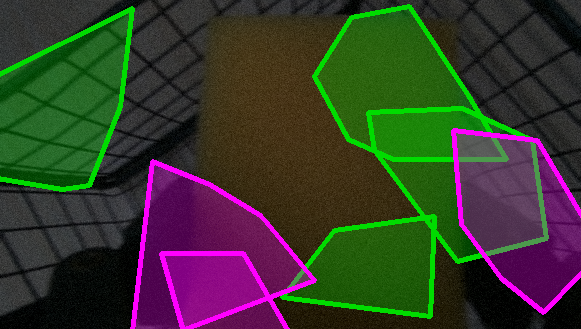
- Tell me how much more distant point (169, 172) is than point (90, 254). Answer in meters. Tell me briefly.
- Point (169, 172) sits 0.087 m further back.
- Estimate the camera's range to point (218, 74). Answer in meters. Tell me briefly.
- It's 0.079 m away.
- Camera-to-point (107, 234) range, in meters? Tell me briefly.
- The depth is 0.147 m.
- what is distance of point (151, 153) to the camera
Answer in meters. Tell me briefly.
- Maybe 0.149 m.
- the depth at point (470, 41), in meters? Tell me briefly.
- Looks like 0.152 m.
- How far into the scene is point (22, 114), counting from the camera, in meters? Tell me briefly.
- Maybe 0.155 m.
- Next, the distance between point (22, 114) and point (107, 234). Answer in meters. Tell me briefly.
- 0.076 m
